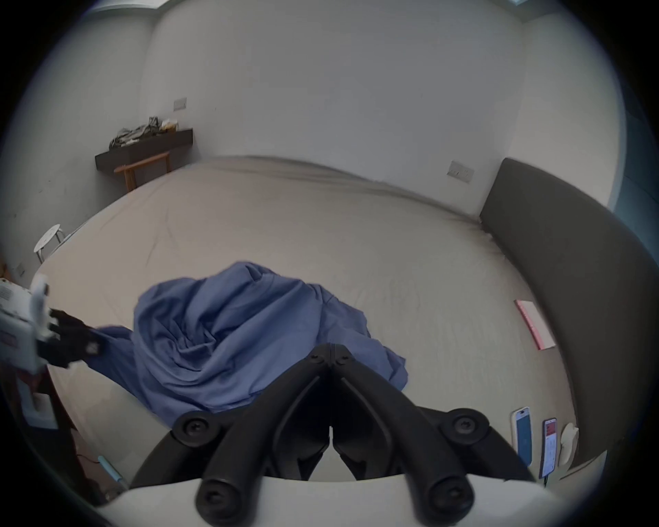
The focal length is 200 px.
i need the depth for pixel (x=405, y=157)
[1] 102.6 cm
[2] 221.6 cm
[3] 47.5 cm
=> 1
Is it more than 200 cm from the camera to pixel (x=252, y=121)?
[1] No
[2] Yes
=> 1
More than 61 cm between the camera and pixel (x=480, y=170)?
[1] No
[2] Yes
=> 2
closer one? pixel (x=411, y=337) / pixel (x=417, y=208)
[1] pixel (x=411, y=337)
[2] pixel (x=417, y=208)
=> 1
